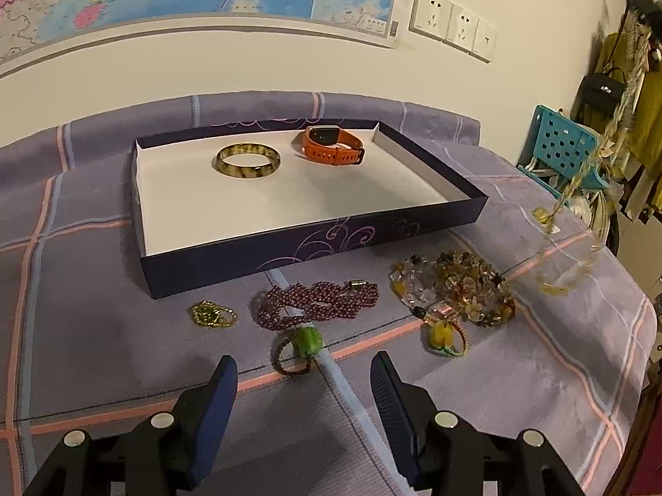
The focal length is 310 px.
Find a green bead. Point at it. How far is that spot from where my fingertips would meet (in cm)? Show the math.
Where the fingertips would meet: pixel (301, 364), depth ~ 13.1 cm
Green bead: pixel (308, 342), depth ~ 15.1 cm
Ahead = object depth - fingertip depth = 15.1 - 13.1 = 2.0 cm
Right of the fingertips ~ 0.3 cm
Down from the fingertips ~ -0.6 cm
Distance = sqrt(ahead**2 + right**2 + down**2) = sqrt(2.0**2 + 0.3**2 + (-0.6)**2) = 2.1 cm
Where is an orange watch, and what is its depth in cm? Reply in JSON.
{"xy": [336, 155], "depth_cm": 29.5}
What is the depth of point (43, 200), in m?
0.208
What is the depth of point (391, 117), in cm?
44.5
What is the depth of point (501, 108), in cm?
55.9
